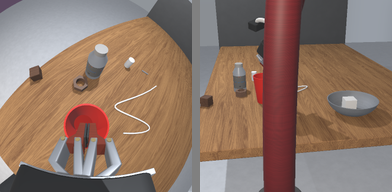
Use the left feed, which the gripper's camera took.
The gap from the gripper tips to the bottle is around 15.0 cm.
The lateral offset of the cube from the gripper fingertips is 15.8 cm to the left.
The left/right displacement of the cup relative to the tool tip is 1.8 cm to the left.
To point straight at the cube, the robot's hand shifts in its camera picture up.
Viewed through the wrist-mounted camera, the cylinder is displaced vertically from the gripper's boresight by 6.7 cm up.
